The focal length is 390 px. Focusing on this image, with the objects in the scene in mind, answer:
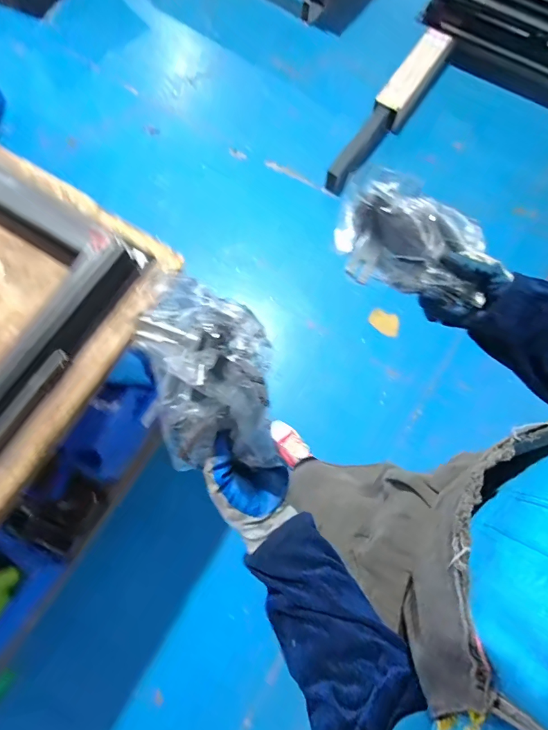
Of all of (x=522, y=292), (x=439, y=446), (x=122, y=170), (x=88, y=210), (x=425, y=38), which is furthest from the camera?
(x=425, y=38)

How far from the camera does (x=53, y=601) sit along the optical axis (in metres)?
1.074

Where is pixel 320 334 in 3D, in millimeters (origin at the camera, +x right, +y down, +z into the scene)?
(177, -114, 1485)

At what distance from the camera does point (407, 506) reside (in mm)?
470

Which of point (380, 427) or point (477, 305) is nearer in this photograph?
point (477, 305)

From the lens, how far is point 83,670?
45.51 inches

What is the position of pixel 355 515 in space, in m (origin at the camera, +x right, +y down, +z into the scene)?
(0.132, 0.243, 0.639)

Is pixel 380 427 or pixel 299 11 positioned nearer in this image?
pixel 380 427

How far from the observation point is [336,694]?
1.035ft

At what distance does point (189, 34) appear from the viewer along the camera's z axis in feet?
5.744

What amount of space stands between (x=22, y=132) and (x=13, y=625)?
6.136 ft

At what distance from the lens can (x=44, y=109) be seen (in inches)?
67.68

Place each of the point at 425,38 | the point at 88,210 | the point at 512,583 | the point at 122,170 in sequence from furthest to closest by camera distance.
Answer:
the point at 425,38 → the point at 122,170 → the point at 88,210 → the point at 512,583

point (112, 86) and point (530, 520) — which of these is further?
point (112, 86)

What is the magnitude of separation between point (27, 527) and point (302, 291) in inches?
47.00

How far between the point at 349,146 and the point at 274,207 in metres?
0.389

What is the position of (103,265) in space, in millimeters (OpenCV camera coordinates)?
(-251, -147, 581)

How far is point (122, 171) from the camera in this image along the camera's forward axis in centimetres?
156.9

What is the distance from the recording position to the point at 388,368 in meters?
1.430

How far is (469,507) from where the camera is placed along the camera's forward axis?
219 millimetres

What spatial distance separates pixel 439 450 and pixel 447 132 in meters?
1.281

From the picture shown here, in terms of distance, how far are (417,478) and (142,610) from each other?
4.425ft

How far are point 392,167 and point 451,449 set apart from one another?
1174mm
